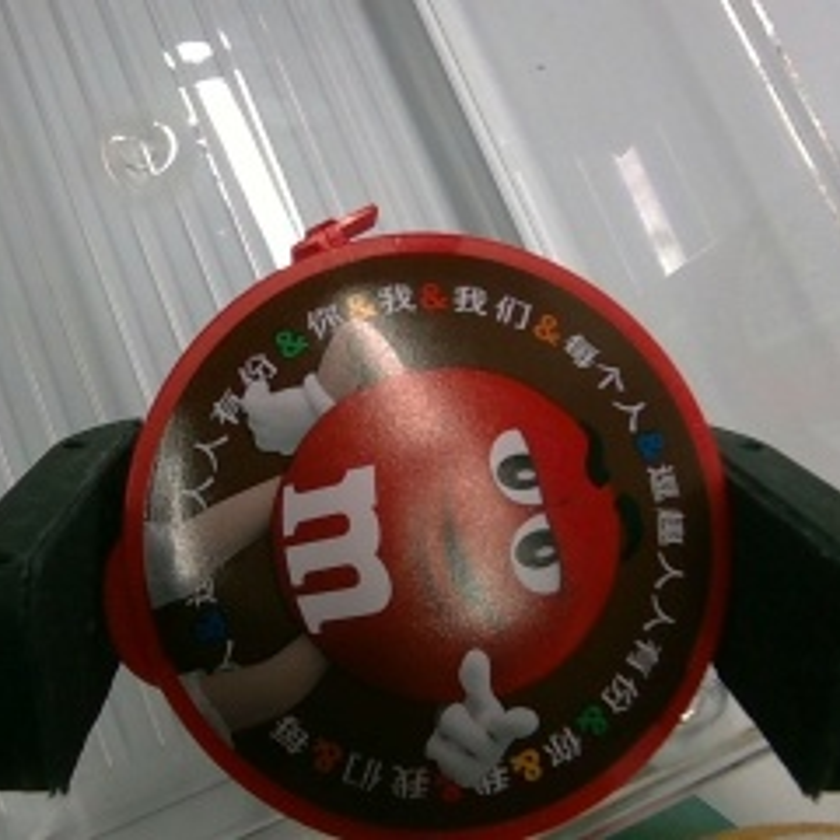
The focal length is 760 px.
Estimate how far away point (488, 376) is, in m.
0.069
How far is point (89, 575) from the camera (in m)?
0.075
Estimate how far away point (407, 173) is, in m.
0.171
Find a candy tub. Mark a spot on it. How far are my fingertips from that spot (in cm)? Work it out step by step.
Where the fingertips would meet: at (398, 463), depth ≈ 11.2 cm
Candy tub: at (421, 540), depth ≈ 6.7 cm
Forward = object depth − fingertip depth = 6.7 − 11.2 = -4.5 cm
Right of the fingertips ≈ -0.2 cm
Down from the fingertips ≈ 0.4 cm
Distance = √(forward² + right² + down²) = √((-4.5)² + (-0.2)² + 0.4²) = 4.5 cm
